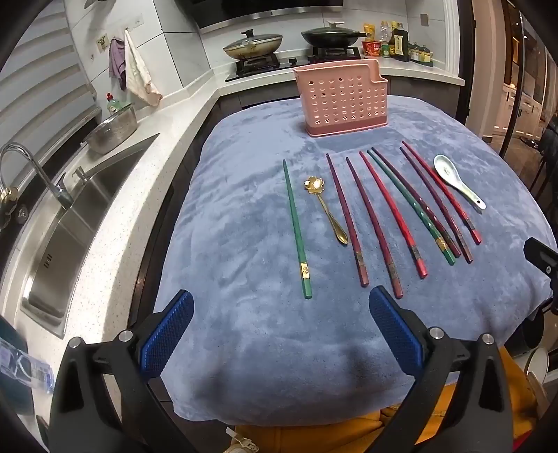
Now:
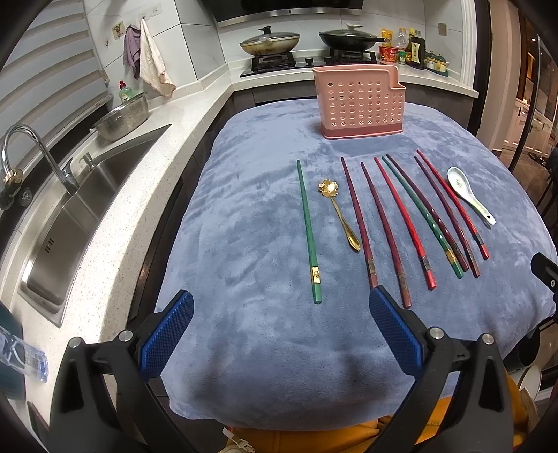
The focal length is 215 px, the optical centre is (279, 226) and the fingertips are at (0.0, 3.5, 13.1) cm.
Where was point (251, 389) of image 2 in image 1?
[248, 386]
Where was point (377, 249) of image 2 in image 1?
[365, 241]
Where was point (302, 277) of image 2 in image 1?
[292, 274]
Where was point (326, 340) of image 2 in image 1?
[319, 334]
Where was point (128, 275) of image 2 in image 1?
[125, 283]
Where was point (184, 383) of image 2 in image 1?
[184, 384]
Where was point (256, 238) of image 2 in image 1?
[245, 239]
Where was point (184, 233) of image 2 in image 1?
[177, 239]
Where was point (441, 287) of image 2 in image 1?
[433, 275]
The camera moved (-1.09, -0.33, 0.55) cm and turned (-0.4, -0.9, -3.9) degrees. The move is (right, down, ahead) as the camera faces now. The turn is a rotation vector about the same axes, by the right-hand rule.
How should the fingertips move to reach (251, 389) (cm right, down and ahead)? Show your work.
Same point in image 1: (248, 386)
Lens distortion: too large to triangulate
Depth by eye: about 15.1 cm
Right of the camera: about -2.5 cm
Down from the camera: about 14.7 cm
Offset = (right, down, depth) - fingertips = (-2.5, 14.7, 15.1) - (0.0, 3.5, 13.1) = (-2.5, 11.2, 2.0) cm
Is that point where the fingertips would close? no
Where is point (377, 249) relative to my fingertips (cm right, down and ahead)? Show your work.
Same point in image 1: (365, 241)
Lens distortion: small
With the camera's turn undone = (365, 241) rotated by (0.4, 0.9, 3.9) degrees = (368, 246)
Shift in x = 368 - 377 = -9 px, too small to triangulate
Depth by eye: about 23.1 cm
Right of the camera: about 11.4 cm
Down from the camera: about 2.7 cm
Offset = (right, down, depth) - fingertips = (11.4, 2.7, 23.1) - (0.0, 3.5, 13.1) = (11.4, -0.8, 10.0) cm
Is that point where the fingertips would close? no
